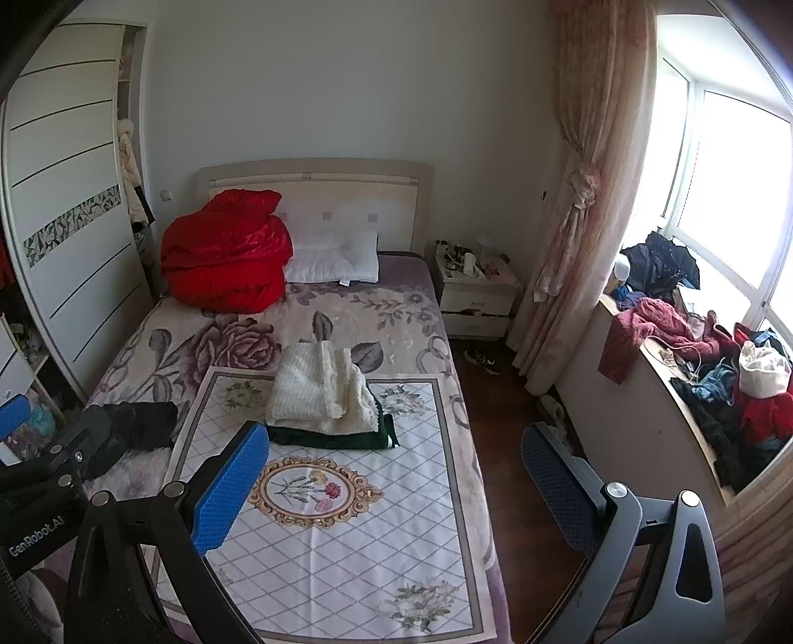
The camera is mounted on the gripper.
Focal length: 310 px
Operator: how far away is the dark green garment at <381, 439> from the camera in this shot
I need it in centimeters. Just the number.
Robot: 93.1
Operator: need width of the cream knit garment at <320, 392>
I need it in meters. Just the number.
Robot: 0.310
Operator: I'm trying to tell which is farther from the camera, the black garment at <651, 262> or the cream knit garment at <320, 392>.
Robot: black garment
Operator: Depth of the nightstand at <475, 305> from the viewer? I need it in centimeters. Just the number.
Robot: 200.2
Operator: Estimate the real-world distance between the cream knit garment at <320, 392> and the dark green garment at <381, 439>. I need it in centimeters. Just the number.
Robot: 23.9
